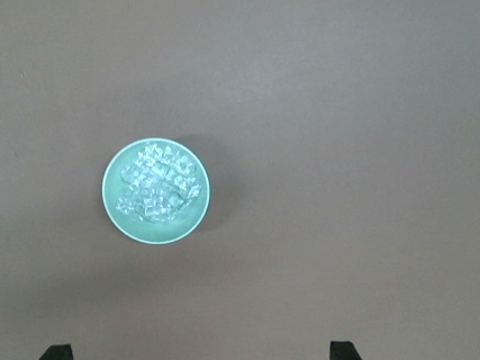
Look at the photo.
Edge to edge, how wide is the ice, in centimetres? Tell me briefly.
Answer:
The ice has a width of 11.0 cm.
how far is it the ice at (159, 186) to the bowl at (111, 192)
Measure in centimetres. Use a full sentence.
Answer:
The segment joining the ice and the bowl has a length of 6.0 cm.
